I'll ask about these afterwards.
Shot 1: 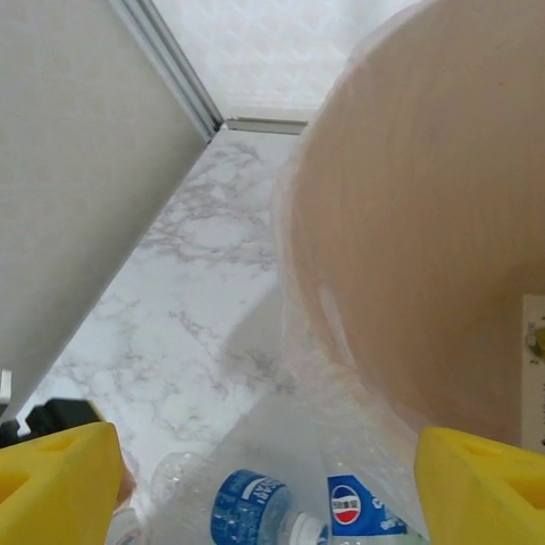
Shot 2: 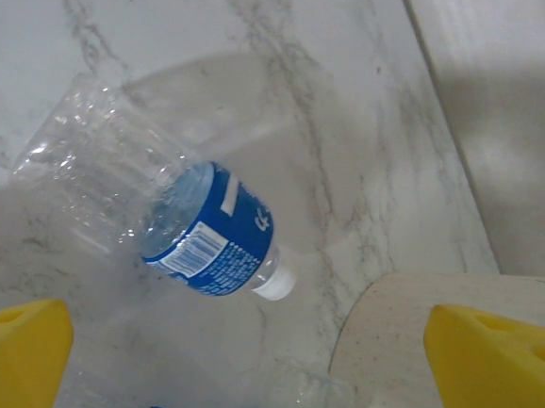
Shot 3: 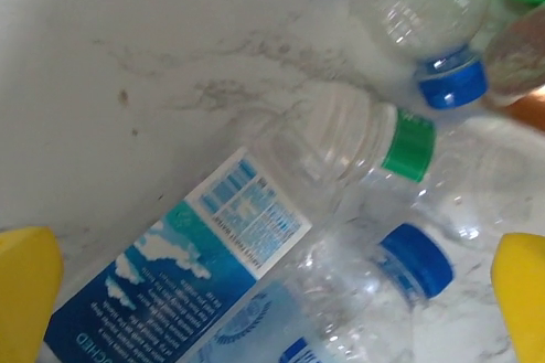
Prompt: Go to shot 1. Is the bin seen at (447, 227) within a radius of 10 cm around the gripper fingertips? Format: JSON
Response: {"estimate": false}

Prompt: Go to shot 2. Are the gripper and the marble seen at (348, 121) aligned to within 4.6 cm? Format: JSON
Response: {"estimate": false}

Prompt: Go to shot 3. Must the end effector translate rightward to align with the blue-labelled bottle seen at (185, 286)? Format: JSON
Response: {"estimate": false}

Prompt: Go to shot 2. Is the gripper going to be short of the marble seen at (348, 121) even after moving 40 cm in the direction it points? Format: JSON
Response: {"estimate": false}

